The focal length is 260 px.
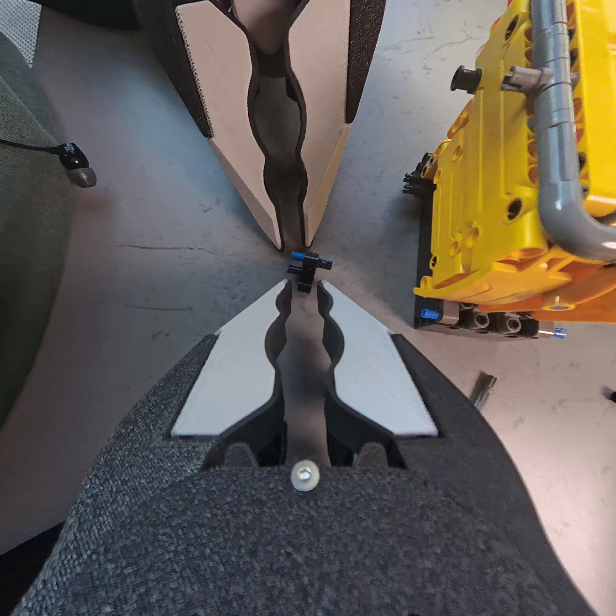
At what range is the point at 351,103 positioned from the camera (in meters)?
0.114

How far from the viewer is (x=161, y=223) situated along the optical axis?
16.0cm

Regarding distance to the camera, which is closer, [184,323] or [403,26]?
[184,323]

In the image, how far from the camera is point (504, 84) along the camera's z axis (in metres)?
0.069

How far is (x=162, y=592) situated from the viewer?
0.038 m

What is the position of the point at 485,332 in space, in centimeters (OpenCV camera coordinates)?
(9.5, 1.3, 13.8)

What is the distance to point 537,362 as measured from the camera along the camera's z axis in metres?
0.158

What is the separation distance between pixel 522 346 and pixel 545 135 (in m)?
0.137

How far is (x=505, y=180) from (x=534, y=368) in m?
0.136

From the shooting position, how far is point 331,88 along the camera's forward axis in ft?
0.363

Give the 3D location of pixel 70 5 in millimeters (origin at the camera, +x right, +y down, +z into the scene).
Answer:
(-161, -206, 176)

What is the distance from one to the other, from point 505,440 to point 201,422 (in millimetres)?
170

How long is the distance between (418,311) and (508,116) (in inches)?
3.77

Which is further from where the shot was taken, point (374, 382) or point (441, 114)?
point (441, 114)

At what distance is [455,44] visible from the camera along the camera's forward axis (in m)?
0.200

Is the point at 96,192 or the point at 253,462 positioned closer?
the point at 253,462

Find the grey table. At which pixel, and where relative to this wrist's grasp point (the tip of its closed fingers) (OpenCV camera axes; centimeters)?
(173, 266), offset (-8.1, -1.0, 0.3)

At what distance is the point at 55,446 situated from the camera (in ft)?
0.439
